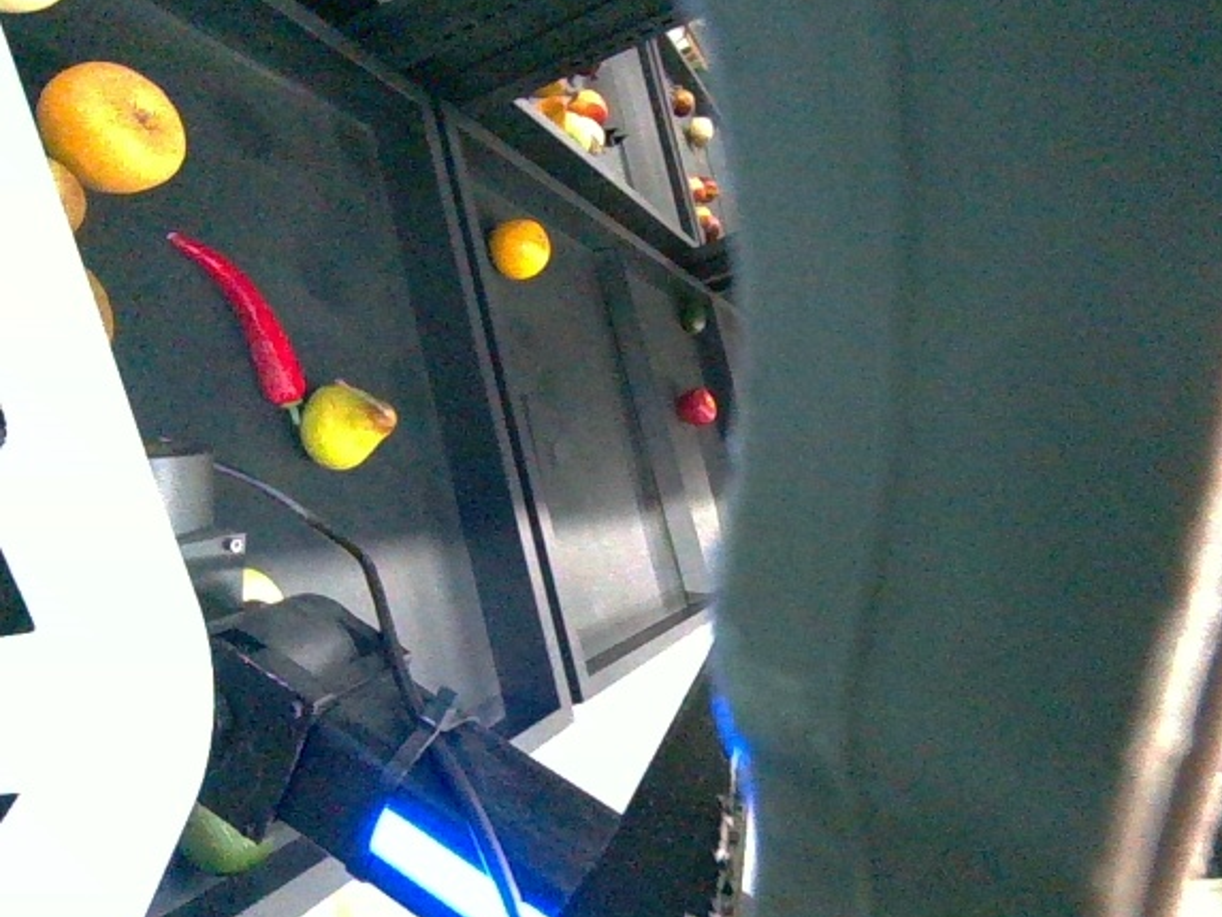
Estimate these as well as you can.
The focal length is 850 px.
Does the yellow-green fruit at (348, 423) fit in 2.7 centimetres of space side to side? Reply YES or NO. NO
